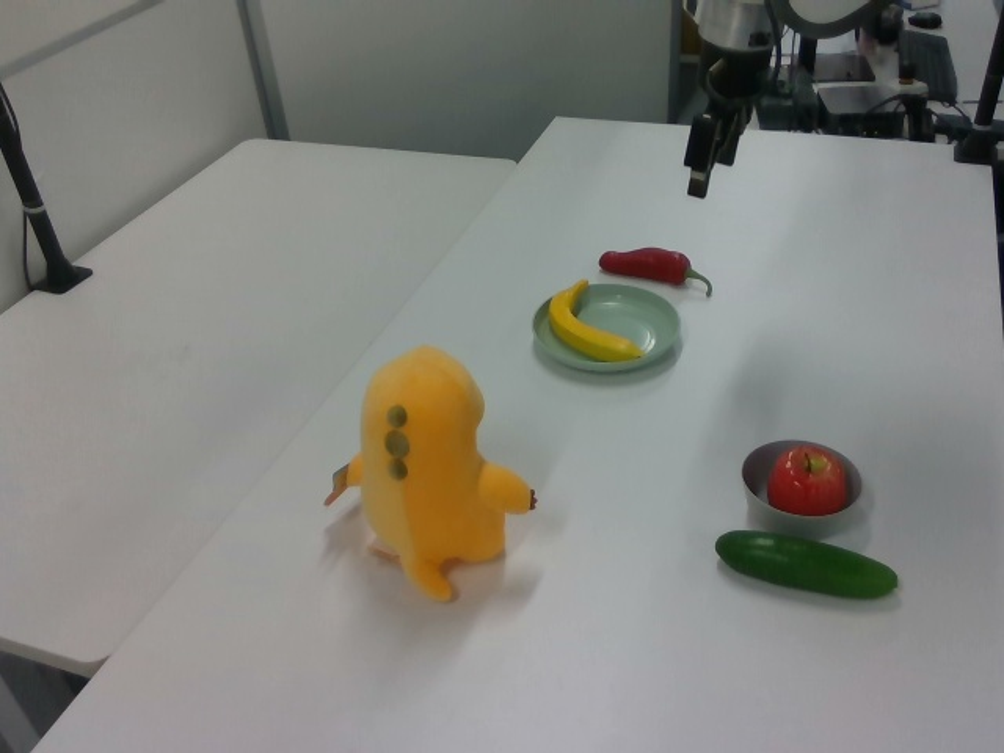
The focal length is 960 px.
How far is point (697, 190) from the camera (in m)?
1.092
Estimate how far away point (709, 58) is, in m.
1.023
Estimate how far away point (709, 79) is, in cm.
103.3
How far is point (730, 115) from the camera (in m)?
1.062
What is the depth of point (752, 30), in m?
0.979
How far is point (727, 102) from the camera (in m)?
1.046
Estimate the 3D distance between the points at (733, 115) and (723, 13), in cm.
12.0
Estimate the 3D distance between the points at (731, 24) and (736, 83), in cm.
6.6
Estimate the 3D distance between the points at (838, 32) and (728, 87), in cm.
16.5
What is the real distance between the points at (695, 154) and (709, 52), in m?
0.110
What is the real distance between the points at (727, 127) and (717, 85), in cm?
5.3
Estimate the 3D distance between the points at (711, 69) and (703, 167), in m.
0.102
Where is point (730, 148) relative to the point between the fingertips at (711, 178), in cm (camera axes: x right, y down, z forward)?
2.6, -3.9, 1.3
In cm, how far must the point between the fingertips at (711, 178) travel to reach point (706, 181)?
5.5
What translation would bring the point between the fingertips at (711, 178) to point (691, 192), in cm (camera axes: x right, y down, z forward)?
-3.2, 2.4, -3.9
